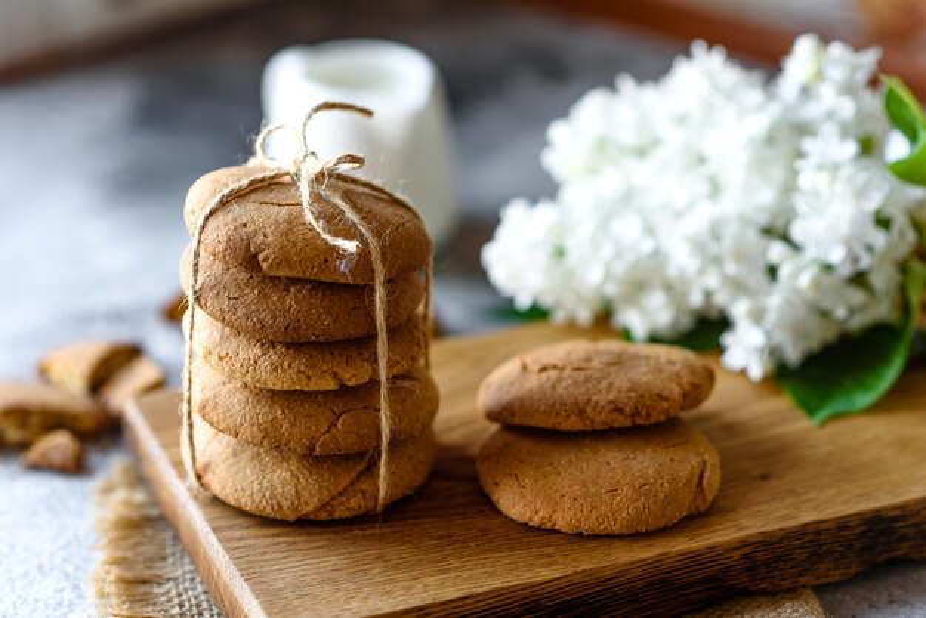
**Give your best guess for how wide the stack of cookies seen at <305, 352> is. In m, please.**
Looks like 0.061 m.

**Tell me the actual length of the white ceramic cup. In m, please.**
Around 0.083 m long.

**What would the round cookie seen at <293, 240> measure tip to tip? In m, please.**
I'd guess 0.062 m.

